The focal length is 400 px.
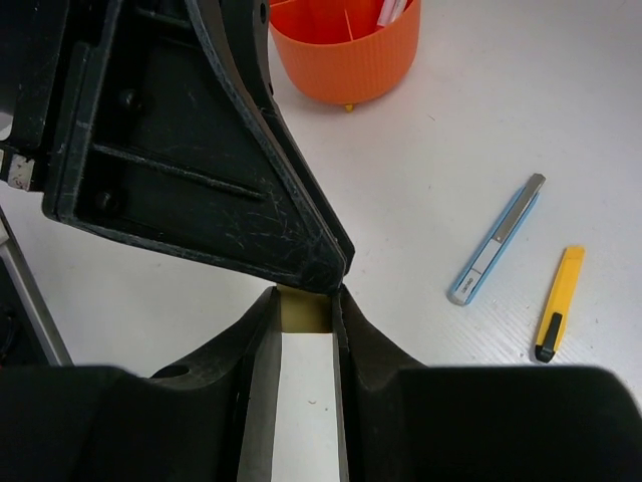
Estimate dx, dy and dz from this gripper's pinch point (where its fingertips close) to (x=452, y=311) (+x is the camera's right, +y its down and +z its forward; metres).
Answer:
(0.112, 0.037, 0.176)

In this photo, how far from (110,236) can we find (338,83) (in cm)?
31.4

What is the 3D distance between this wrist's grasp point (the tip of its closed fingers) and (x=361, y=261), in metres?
0.211

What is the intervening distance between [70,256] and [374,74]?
365 mm

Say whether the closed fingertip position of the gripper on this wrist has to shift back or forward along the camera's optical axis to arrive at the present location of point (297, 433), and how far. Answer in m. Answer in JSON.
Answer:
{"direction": "forward", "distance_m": 0.163}

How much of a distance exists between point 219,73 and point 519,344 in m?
0.297

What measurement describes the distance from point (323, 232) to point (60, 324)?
380mm

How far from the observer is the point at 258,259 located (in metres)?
0.124

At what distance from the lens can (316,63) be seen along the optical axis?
0.359 m

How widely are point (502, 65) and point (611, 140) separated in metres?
0.131

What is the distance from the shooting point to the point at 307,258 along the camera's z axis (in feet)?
0.405

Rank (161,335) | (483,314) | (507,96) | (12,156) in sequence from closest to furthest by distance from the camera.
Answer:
1. (12,156)
2. (483,314)
3. (161,335)
4. (507,96)

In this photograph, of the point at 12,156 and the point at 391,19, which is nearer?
the point at 12,156

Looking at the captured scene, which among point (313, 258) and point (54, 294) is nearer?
point (313, 258)

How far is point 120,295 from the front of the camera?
1.276 feet

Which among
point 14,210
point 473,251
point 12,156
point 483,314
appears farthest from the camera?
point 14,210

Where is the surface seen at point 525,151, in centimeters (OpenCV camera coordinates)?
(19.0, -8.7, 37.0)

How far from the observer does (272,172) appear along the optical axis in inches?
4.72

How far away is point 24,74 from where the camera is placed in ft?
0.366

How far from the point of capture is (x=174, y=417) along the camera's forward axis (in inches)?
1.83

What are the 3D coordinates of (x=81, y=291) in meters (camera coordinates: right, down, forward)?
(-0.245, 0.048, 0.399)

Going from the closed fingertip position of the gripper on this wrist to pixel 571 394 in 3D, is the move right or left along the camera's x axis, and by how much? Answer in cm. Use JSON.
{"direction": "right", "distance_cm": 2.5}

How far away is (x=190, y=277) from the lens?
1.256 feet

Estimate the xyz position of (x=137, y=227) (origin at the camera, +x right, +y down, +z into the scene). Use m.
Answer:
(-0.056, -0.005, 0.120)

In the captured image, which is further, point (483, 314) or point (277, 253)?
point (483, 314)

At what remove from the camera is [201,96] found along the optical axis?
117 millimetres

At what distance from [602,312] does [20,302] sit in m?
0.538
